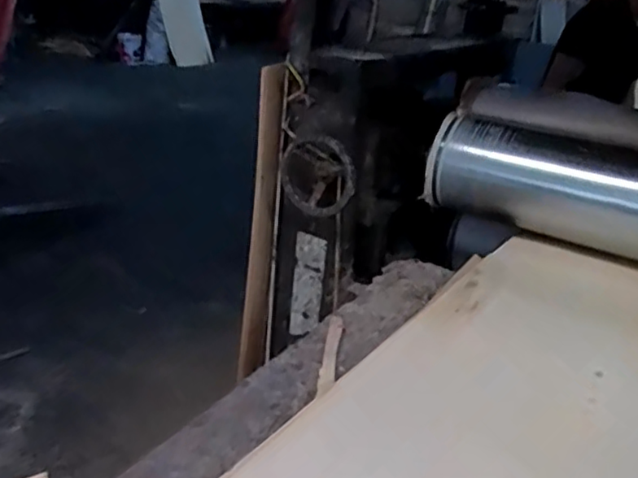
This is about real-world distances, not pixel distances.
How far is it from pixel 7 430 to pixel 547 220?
5.425 feet

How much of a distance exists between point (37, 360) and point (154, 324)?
1.451 feet

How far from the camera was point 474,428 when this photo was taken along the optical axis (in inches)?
30.24

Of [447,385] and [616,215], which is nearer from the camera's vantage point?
[447,385]

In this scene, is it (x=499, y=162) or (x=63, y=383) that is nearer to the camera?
(x=499, y=162)

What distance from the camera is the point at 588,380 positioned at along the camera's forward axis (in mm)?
869

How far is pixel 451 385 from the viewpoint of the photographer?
2.754 ft

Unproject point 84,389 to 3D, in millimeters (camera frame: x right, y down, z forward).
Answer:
(-780, 501, 2099)

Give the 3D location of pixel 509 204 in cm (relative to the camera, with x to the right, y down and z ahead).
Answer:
(37.5, -6.8, 124.6)

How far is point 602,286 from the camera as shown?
1.066 metres

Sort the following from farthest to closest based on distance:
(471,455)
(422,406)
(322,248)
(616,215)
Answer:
(322,248), (616,215), (422,406), (471,455)

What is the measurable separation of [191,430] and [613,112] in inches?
38.12

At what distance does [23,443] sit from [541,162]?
5.396ft

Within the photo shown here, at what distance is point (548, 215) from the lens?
122.0 cm

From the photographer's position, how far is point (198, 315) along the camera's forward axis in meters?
2.528

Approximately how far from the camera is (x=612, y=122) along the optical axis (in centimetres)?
119.9

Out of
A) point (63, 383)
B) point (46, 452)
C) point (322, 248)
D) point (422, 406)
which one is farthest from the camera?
point (63, 383)

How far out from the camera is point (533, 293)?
1.053 metres

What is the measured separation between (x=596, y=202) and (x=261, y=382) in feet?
2.304

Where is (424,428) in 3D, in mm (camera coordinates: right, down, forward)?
(127, 229, 761)

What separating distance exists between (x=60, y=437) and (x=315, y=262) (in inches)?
43.06

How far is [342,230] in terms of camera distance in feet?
4.106

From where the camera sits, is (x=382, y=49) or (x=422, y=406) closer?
(x=422, y=406)
